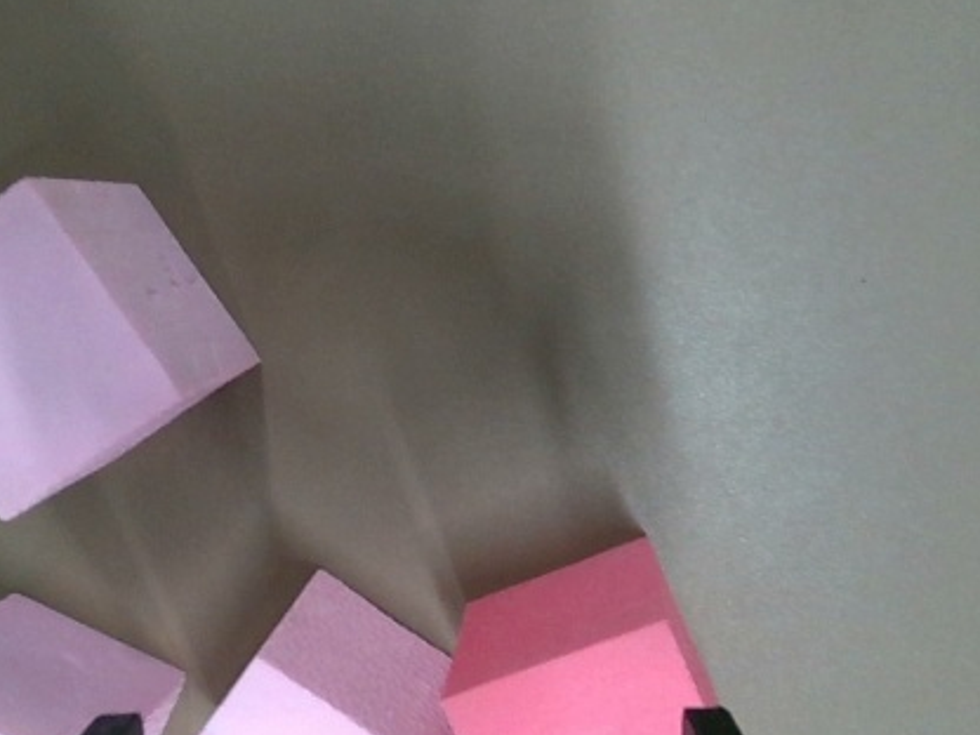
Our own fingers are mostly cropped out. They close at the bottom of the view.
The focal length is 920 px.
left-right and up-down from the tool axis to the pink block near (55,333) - left by 0.090m and up by 0.067m
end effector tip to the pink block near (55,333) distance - 0.128m
